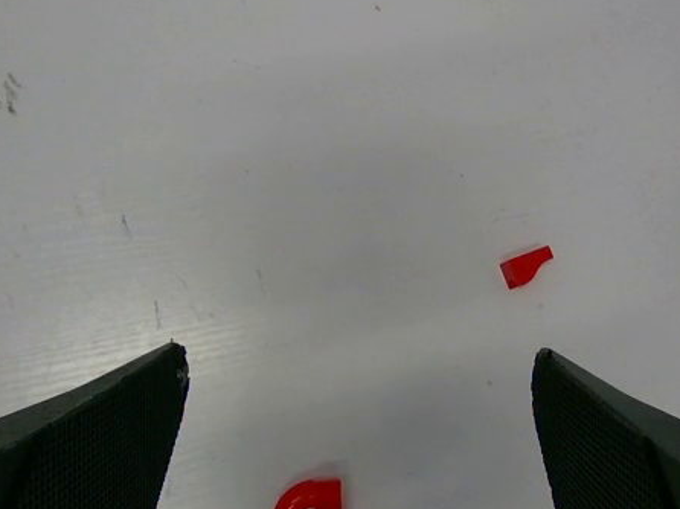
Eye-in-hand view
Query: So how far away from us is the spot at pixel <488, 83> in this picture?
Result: about 42.5 cm
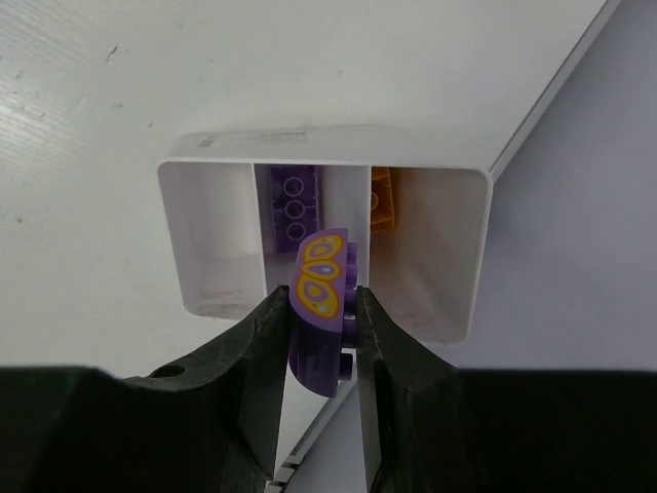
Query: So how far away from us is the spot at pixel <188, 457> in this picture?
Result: about 5.5 cm
